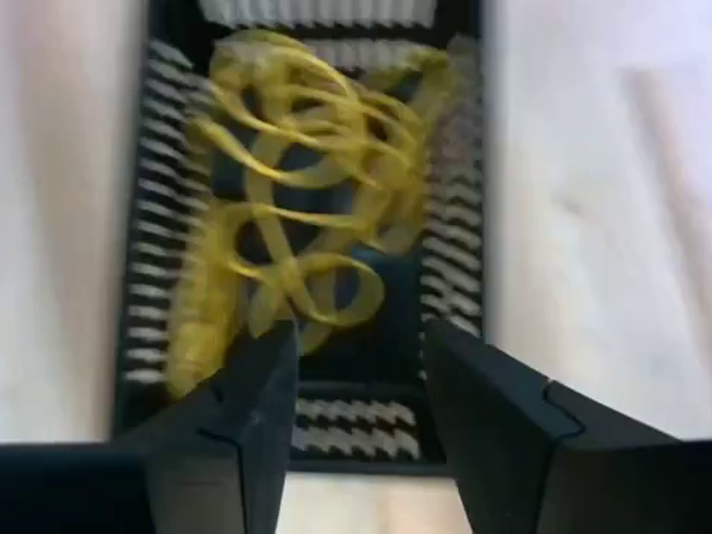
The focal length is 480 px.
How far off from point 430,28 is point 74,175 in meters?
0.169

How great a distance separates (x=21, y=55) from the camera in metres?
0.213

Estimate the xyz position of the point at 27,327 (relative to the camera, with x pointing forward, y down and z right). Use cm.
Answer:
(20.7, 2.7, -14.8)

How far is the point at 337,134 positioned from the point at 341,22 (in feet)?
0.161

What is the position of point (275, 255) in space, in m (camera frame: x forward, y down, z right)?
(0.204, -0.005, -0.035)

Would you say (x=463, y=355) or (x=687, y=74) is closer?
(x=463, y=355)

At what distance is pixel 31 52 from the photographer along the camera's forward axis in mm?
213

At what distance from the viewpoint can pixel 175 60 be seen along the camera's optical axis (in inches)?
7.97

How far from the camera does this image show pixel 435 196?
20.4 cm

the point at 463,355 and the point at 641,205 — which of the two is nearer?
the point at 463,355

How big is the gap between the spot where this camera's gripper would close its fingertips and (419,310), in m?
0.097

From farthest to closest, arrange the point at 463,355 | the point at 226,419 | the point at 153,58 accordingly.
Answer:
1. the point at 153,58
2. the point at 463,355
3. the point at 226,419

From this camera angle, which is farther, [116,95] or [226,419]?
[116,95]

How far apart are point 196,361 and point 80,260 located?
71 millimetres

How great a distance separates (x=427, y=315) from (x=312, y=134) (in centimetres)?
9.0

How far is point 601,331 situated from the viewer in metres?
0.206

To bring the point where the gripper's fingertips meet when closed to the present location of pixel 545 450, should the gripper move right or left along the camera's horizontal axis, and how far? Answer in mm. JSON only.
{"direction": "right", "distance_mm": 19}

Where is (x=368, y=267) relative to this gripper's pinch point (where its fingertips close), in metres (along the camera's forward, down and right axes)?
(0.095, -0.018, 0.001)

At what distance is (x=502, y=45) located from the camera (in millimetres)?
214

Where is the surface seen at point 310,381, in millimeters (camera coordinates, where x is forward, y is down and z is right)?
(204, 49, -19)

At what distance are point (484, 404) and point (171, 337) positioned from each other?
6.06 inches

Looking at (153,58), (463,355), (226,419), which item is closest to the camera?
(226,419)

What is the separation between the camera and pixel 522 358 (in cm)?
20.6

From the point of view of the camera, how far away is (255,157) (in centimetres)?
20.3

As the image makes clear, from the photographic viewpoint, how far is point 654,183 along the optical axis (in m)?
0.208

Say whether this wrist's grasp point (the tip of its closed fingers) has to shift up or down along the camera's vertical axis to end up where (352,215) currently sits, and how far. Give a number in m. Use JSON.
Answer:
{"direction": "up", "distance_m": 0.040}

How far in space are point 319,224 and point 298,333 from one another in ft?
0.153
